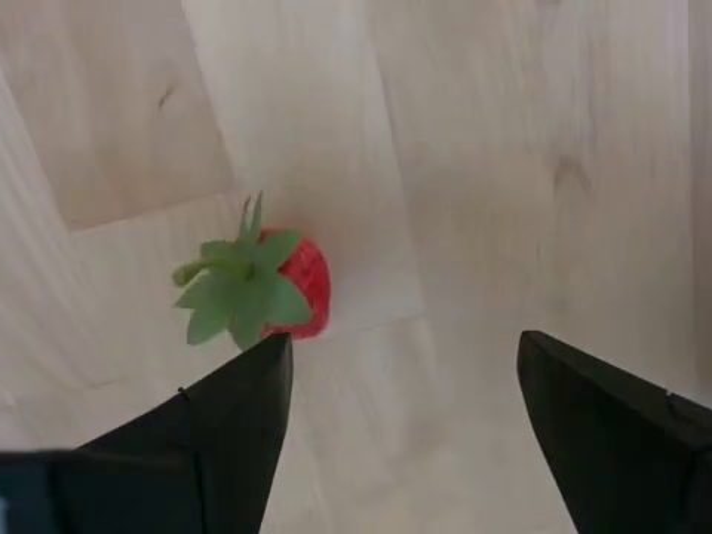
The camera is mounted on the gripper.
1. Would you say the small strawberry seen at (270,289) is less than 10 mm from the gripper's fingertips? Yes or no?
No
